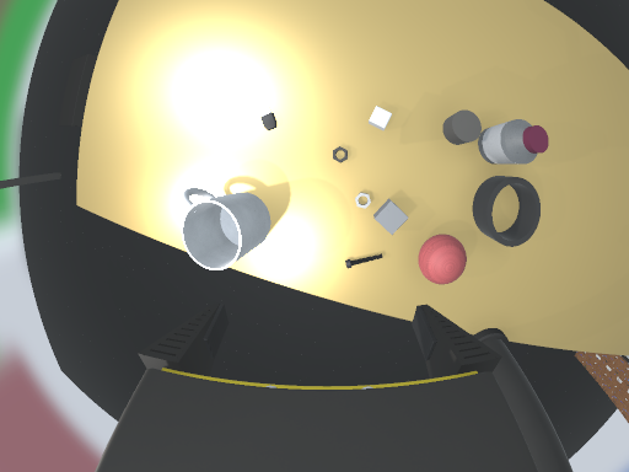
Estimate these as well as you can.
* **closer: pixel (135,283) or the plug at (268,119):** The plug at (268,119).
* **closer to viewer the mug at (219,229) vs the cube at (390,216):** The cube.
* **direct distance the nut at (363,205)–the cube at (390,216):** 42 millimetres.
* **depth difference (pixel (121,282) farther than the bolt at (361,261)):** 1399 millimetres.
